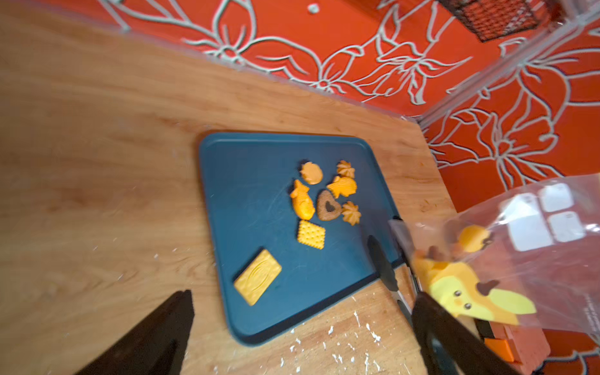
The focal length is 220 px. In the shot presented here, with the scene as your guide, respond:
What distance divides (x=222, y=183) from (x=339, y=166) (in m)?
0.23

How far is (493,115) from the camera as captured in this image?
0.64 meters

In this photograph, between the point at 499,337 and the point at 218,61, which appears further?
the point at 499,337

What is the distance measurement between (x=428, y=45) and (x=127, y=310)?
70.6 cm

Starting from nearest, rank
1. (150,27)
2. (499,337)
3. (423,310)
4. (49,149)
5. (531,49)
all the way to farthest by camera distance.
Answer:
(423,310) < (49,149) < (150,27) < (499,337) < (531,49)

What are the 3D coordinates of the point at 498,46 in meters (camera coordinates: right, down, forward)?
(0.530, -0.353, 0.557)

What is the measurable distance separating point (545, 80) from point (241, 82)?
77.1 centimetres

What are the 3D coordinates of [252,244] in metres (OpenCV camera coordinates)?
(-0.064, 0.072, 0.298)

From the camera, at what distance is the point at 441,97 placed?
2.325 ft

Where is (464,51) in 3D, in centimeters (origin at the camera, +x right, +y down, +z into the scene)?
(42.9, -33.2, 54.6)

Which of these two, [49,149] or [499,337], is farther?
[499,337]

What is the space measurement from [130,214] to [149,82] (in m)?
0.19

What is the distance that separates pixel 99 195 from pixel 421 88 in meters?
0.77

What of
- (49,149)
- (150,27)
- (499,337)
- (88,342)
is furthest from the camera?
(499,337)

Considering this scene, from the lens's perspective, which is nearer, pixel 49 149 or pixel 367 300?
pixel 49 149

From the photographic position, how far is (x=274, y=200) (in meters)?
0.34

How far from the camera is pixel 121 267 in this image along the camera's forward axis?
0.747 ft

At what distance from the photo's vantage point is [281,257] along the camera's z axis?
311 millimetres

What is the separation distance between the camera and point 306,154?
41.3 cm

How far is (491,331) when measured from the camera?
45.6cm

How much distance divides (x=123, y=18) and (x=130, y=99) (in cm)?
13.9

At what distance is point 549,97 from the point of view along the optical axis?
543 mm

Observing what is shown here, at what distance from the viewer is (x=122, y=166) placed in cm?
26.0
